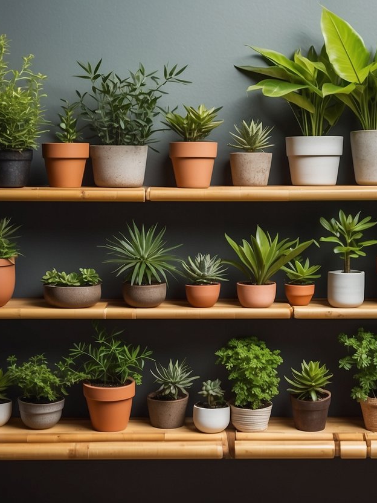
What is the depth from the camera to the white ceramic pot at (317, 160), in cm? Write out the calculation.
Edge pixels: (286, 153), (342, 153)
True size across the line of sight ≈ 18.4 cm
Size in pixels = 342 - 286 = 56 px
Focal length ≈ 660 px
Depth = focal length · true size / size in pixels = 660 · 18.4 / 56 = 216.9 cm
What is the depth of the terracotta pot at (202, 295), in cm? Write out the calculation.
Edge pixels: (185, 294), (219, 294)
True size across the line of sight ≈ 10.9 cm
Size in pixels = 219 - 185 = 34 px
Depth = focal length · true size / size in pixels = 660 · 10.9 / 34 = 211.6 cm
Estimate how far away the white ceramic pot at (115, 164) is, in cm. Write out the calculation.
Edge pixels: (91, 164), (146, 164)
True size across the line of sight ≈ 17.4 cm
Size in pixels = 146 - 91 = 55 px
Depth = focal length · true size / size in pixels = 660 · 17.4 / 55 = 208.8 cm
